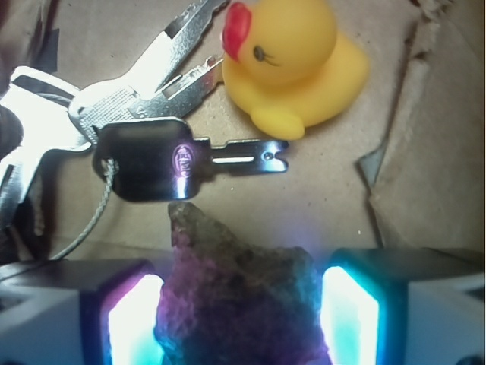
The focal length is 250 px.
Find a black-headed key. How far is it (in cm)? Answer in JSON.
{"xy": [162, 163], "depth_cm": 6.4}
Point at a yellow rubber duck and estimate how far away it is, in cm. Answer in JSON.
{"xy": [294, 71], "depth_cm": 4.7}
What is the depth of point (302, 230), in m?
0.067
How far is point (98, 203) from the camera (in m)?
0.071
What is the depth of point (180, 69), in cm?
6.8
